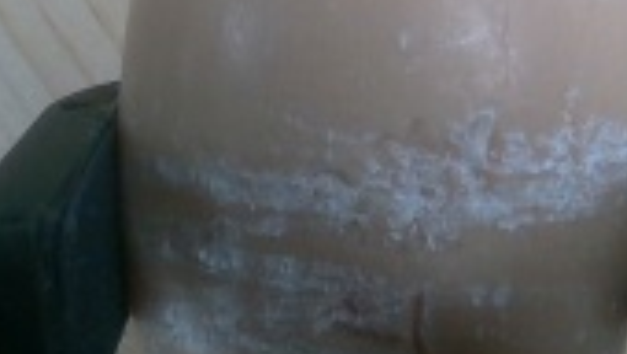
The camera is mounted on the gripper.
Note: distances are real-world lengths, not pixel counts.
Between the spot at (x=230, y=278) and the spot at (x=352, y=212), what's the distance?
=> 0.5 in
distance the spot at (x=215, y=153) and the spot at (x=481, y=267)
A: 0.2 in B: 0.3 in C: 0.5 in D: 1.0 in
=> D
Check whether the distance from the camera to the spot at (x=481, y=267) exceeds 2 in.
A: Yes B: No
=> A
